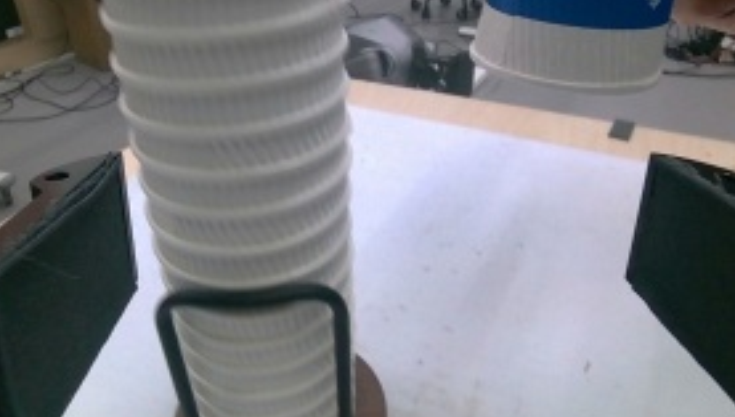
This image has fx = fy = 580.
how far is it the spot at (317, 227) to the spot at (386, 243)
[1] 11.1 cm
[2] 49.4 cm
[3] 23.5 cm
3
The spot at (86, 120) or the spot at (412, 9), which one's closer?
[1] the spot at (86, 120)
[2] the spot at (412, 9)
1
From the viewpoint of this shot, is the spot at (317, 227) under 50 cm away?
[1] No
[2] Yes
2
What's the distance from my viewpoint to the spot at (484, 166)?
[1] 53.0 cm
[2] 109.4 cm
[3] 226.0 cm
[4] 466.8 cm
1
